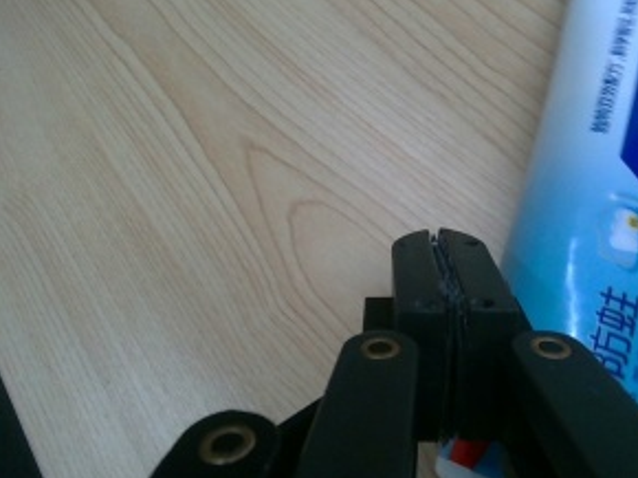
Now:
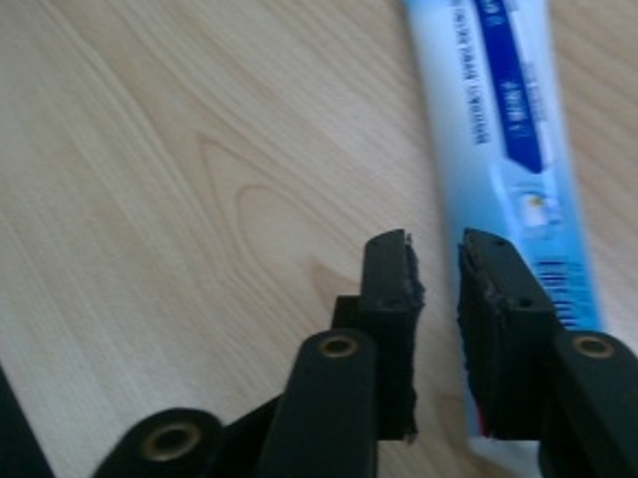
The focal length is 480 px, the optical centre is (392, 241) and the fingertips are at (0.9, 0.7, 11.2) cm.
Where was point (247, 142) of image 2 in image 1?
[300, 149]
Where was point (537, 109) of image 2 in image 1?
out of view
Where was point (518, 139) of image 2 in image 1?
out of view
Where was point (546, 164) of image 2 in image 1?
out of view
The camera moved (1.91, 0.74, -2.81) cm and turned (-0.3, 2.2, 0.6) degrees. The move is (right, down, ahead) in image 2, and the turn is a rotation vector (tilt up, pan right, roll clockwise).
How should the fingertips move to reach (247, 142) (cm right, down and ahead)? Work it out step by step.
Same point in image 1: (300, 149)
Lens distortion: small
Corrected for the turn = (300, 149) rotated by (0.3, -2.2, -0.6) degrees = (280, 147)
Shift in x = 280 - 247 = 33 px
Pixels from centre = 280 - 392 = -112 px
Depth = (focal length × move right - pixels from centre × move ahead) / shift = (480 × 1.91 - (-112) × (-2.81)) / 33 = (916.8 - 314.72) / 33 = 602.08 / 33 = 18.2 cm
Right of the camera = (x - centre x) × depth / focal length = (247 - 392) × 18.2 / 480 = -5.5 cm
Down from the camera = (y - centre y) × depth / focal length = (142 - 241) × 18.2 / 480 = -3.8 cm
From the fingertips = (right, down, depth) - fingertips = (-5.5, -3.8, 18.2) - (0.9, 0.7, 11.2) = (-6.4, -4.5, 7.0) cm
Between the fingers? no
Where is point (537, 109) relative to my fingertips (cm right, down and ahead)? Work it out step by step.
Same point in image 1: out of view, so can't triangulate
Depth ≈ 14.2 cm
Right of the camera = (x - centre x) × depth / focal length = (537 - 392) × 14.2 / 480 = 4.3 cm
Down from the camera = (y - centre y) × depth / focal length = (109 - 241) × 14.2 / 480 = -3.9 cm
From the fingertips = (right, down, depth) - fingertips = (4.3, -3.9, 14.2) - (0.9, 0.7, 11.2) = (3.4, -4.6, 3.0) cm
Between the fingers? no
